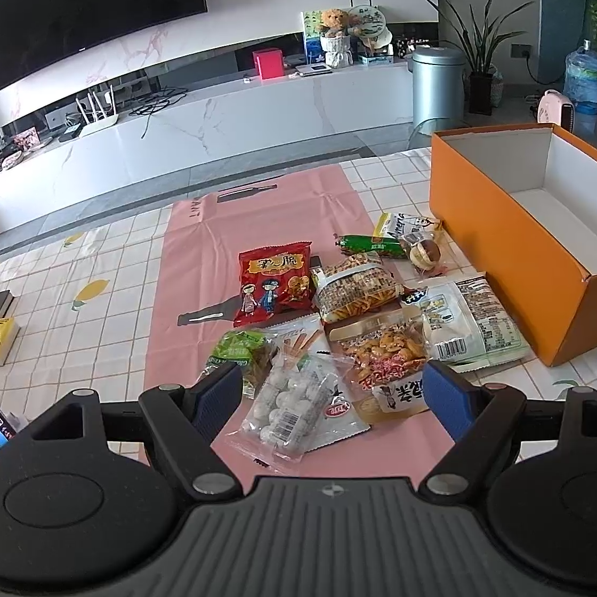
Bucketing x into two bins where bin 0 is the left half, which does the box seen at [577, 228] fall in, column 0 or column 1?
column 1

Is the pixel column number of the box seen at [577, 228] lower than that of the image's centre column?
no

